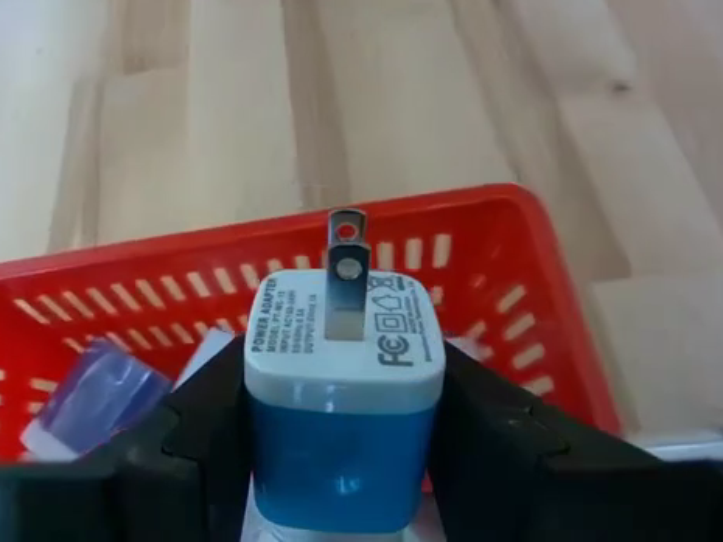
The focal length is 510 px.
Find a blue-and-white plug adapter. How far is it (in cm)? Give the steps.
Position in the image: (344, 340)
Endpoints: (244, 371), (443, 371)
Apparent span = 443 - 244 = 199 px
True span ≈ 2.9 cm
Depth = focal length × true span / apparent span = 510 × 2.9 / 199 = 7.4 cm
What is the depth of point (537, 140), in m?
0.167
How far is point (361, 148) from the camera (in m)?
0.178
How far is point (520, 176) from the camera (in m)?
0.163
